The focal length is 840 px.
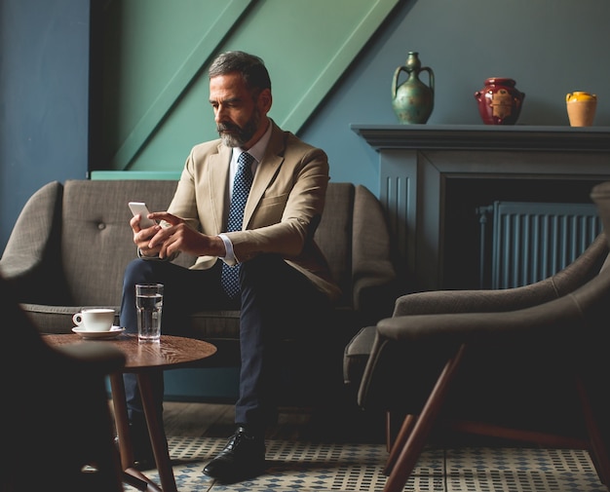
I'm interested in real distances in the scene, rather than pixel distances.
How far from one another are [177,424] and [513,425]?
60.7 inches

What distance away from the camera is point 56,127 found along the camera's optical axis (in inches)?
134

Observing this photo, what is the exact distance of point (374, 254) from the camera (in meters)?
3.03

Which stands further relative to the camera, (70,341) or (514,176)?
(514,176)

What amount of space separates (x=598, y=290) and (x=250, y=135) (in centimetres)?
150

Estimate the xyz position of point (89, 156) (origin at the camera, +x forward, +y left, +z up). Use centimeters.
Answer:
(341, 88, 36)

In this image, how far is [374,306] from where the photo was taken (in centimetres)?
270

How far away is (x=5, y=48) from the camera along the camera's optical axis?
3.39 m

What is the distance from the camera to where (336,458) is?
2537 mm

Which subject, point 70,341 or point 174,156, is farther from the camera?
point 174,156

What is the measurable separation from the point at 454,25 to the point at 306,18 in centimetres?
59

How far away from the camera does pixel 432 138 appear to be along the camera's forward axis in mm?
3154

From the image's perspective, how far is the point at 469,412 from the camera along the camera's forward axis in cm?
172

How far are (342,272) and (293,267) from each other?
486 millimetres

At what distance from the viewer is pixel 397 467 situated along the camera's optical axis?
167 centimetres

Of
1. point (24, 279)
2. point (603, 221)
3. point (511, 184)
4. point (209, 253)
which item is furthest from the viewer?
point (511, 184)

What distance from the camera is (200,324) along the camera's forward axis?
261cm

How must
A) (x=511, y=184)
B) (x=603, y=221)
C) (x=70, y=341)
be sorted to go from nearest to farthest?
1. (x=603, y=221)
2. (x=70, y=341)
3. (x=511, y=184)

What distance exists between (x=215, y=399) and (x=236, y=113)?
1.19m

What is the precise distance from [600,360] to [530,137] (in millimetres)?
1623

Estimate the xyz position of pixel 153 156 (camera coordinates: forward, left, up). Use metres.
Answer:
(3.49, 0.63, 0.37)

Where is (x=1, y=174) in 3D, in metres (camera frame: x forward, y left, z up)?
(3.42, 1.24, 0.29)

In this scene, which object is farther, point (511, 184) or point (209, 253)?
point (511, 184)
